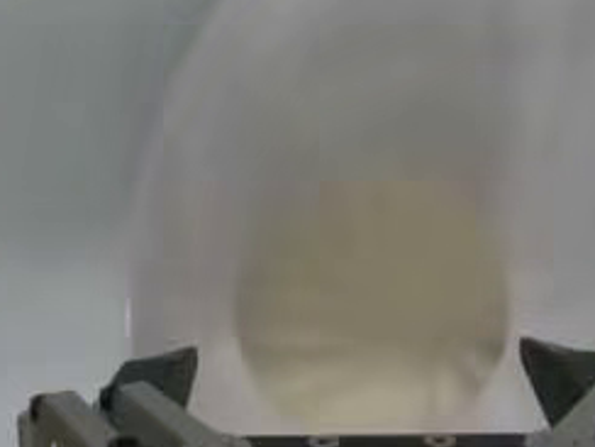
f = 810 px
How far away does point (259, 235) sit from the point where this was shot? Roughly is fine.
Approximately 0.24 metres.

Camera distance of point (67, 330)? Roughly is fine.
Around 0.25 metres.

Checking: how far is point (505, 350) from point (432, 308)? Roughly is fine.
They're about 0.03 metres apart.

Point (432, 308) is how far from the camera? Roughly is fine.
Estimated at 0.25 metres.

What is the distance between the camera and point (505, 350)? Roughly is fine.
The camera is 0.25 metres from point (505, 350).

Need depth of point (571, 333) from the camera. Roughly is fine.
I'd say 0.25 metres.

